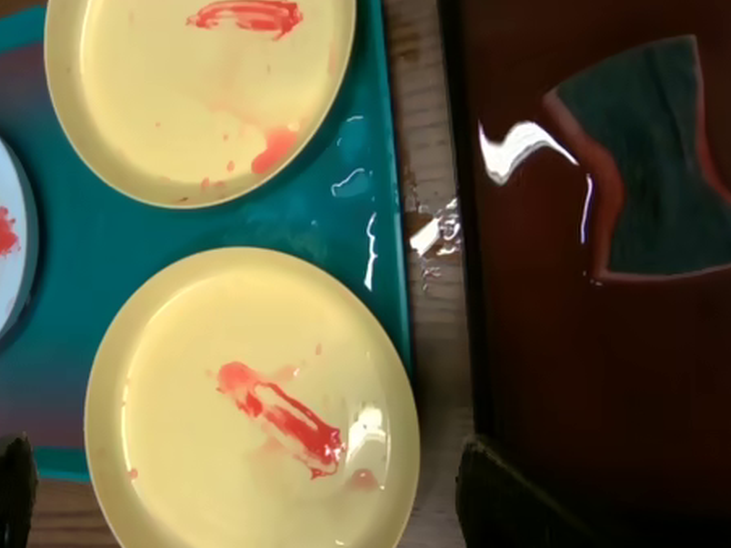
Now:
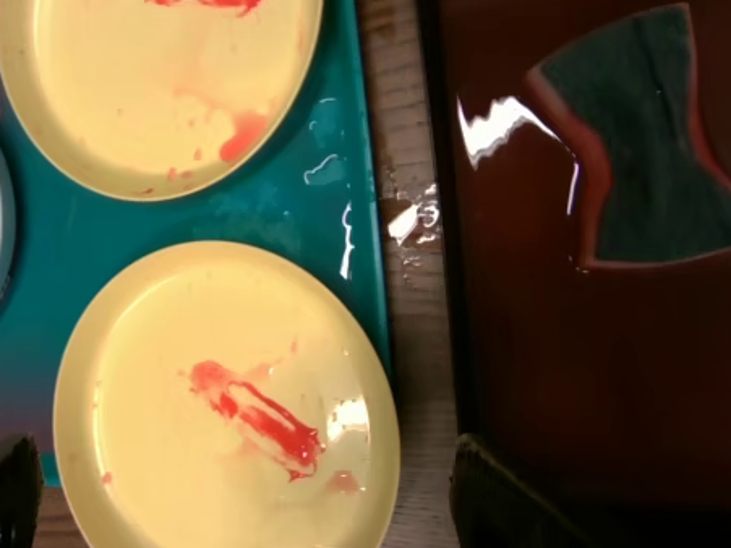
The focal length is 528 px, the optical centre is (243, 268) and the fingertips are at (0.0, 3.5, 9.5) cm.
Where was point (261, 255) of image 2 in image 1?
[290, 261]
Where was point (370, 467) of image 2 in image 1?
[390, 467]
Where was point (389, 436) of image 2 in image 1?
[410, 438]
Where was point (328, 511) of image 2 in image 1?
[348, 509]
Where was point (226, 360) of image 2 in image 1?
[252, 362]
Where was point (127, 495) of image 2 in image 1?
[152, 490]
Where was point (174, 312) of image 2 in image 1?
[203, 314]
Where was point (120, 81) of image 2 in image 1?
[159, 98]
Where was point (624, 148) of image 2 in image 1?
[635, 167]
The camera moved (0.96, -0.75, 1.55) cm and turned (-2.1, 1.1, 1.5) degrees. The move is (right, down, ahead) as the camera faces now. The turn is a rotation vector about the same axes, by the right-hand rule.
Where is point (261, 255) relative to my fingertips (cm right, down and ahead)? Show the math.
Same point in image 1: (290, 261)
Lens distortion: small
With the camera's turn undone = (290, 261) rotated by (2.1, -1.1, -1.5) degrees = (279, 241)
Parallax in x = 279 - 261 = 18 px
Pixels from centre = 279 - 243 = 36 px
Depth = (focal length × move right - pixels from centre × move ahead) / parallax = (528 × 0.96 - 36 × 1.55) / 18 = (506.88 - 55.8) / 18 = 451.08 / 18 = 25.1 cm
Right of the camera = (x - centre x) × depth / focal length = (261 - 243) × 25.1 / 528 = 0.9 cm
Down from the camera = (y - centre y) × depth / focal length = (255 - 268) × 25.1 / 528 = -0.6 cm
Offset = (right, down, depth) - fingertips = (0.9, -0.6, 25.1) - (0.0, 3.5, 9.5) = (0.9, -4.1, 15.6) cm
If I closed now, would that point be between the fingertips? no
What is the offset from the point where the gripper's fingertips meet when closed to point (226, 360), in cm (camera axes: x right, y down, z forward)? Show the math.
Same point in image 1: (252, 362)
Lens distortion: small
With the camera's turn undone = (252, 362) rotated by (2.1, -1.1, -1.5) degrees = (244, 342)
Parallax in x = 244 - 226 = 18 px
Pixels from centre = 244 - 243 = 1 px
Depth = (focal length × move right - pixels from centre × move ahead) / parallax = (528 × 0.96 - 1 × 1.55) / 18 = (506.88 - 1.55) / 18 = 505.33 / 18 = 28.1 cm
Right of the camera = (x - centre x) × depth / focal length = (226 - 243) × 28.1 / 528 = -0.9 cm
Down from the camera = (y - centre y) × depth / focal length = (360 - 268) × 28.1 / 528 = 4.9 cm
Offset = (right, down, depth) - fingertips = (-0.9, 4.9, 28.1) - (0.0, 3.5, 9.5) = (-0.9, 1.4, 18.6) cm
If I closed now, would that point be between the fingertips? no
